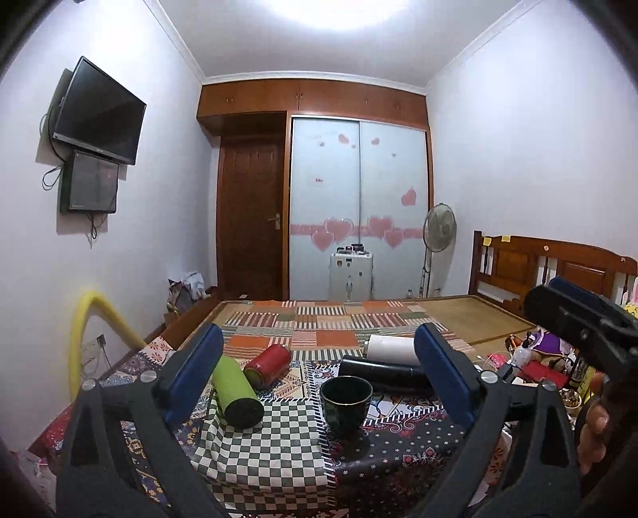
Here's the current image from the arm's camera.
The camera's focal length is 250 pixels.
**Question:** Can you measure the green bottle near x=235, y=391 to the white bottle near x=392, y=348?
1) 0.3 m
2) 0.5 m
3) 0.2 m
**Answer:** 1) 0.3 m

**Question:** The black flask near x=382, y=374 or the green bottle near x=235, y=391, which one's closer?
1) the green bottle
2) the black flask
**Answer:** 1) the green bottle

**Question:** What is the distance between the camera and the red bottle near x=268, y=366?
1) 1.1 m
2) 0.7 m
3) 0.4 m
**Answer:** 3) 0.4 m

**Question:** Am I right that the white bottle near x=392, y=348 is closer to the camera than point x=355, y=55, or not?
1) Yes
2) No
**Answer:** 1) Yes

